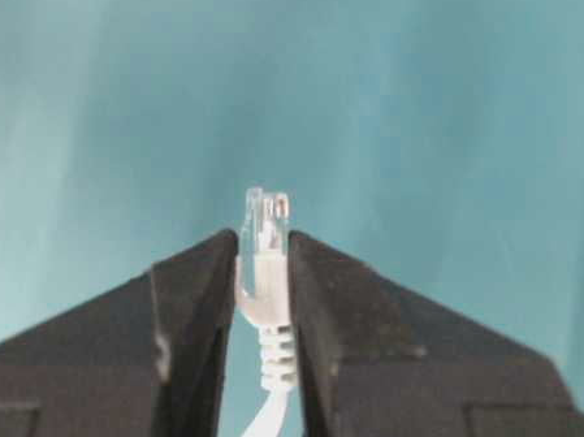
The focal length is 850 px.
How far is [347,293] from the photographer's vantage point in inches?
4.27

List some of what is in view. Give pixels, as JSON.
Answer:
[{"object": "clear plug", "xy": [264, 220]}, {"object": "cable", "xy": [269, 337]}]

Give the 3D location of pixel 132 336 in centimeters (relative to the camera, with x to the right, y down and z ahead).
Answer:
(-1.7, 1.3, 9.1)

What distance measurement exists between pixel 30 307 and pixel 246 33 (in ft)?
0.294

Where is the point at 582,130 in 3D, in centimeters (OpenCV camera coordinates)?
(7.4, -2.2, 21.7)

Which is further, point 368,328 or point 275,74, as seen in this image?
point 275,74

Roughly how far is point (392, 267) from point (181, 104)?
6.8 cm

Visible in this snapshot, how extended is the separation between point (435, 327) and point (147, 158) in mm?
133

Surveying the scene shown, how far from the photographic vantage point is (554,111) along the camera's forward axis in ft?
0.711

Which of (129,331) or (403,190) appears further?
(403,190)

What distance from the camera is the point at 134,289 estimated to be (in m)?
0.108

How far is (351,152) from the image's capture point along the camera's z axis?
21.7 cm

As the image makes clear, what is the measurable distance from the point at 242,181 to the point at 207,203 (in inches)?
0.42

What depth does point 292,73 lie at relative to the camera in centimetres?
21.4

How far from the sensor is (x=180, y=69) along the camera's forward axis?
21.2 cm

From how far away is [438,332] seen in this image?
94 mm

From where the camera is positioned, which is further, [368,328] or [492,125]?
[492,125]

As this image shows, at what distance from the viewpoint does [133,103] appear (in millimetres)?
213
